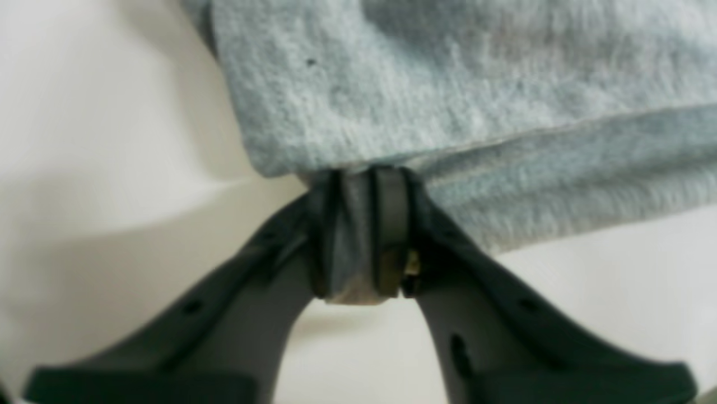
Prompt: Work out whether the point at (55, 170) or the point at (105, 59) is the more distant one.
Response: point at (55, 170)

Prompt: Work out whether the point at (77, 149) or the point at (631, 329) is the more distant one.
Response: point at (77, 149)

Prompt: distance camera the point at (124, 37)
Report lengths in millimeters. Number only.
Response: 130

